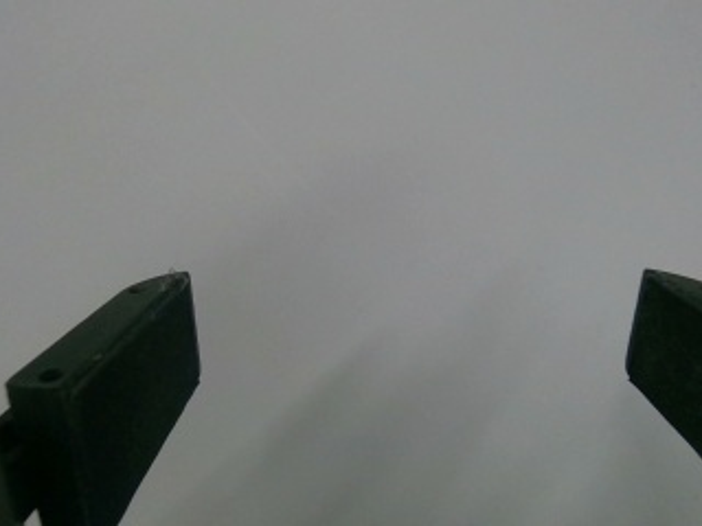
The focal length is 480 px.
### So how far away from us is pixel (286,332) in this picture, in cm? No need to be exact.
Depth: 15 cm.

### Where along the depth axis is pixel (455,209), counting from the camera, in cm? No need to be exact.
17 cm or so.

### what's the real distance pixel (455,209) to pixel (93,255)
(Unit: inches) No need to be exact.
Just about 5 in.

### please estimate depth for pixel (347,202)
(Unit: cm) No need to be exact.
I'd estimate 17 cm.

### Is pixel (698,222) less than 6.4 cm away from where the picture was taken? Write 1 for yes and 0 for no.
0

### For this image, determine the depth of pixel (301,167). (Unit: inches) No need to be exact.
I'd estimate 7 in.

